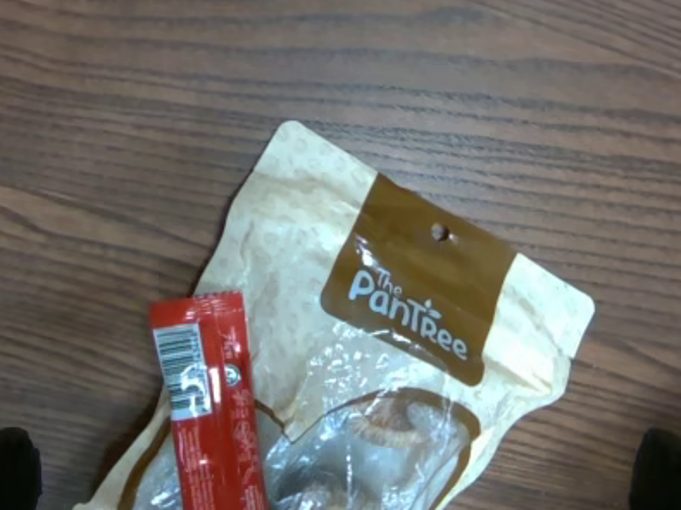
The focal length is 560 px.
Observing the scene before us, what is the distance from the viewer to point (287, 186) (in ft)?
0.70

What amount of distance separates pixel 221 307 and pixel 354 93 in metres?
0.10

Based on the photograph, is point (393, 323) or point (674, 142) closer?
point (393, 323)

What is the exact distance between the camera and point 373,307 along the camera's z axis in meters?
0.20

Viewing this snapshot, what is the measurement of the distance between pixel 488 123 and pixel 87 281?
0.17 meters

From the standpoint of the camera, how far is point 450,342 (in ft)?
0.69

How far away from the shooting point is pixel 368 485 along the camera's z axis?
0.689 feet

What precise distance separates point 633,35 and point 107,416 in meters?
0.27

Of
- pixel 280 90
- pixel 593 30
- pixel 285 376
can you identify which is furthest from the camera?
pixel 593 30

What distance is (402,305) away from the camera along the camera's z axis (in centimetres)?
20.8

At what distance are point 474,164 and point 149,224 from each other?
135 millimetres

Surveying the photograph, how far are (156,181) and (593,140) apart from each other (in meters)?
0.18

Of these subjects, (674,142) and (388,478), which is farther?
(674,142)

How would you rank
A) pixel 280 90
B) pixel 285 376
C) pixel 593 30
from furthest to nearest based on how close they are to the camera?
pixel 593 30
pixel 280 90
pixel 285 376

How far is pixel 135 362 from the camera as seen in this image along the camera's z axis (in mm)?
215

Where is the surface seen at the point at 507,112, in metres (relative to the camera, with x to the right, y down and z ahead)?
(0.070, -0.060, 0.239)

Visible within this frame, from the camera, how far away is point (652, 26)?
0.820ft

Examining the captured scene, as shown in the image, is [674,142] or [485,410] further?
[674,142]

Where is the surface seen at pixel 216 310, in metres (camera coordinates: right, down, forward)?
(-0.045, 0.020, 0.200)

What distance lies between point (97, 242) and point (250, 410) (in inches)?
3.44

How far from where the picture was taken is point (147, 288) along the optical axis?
0.22 metres

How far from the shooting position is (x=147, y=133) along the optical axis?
0.21 meters

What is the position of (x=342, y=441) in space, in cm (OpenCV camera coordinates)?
(0.0, 7.0, 20.7)
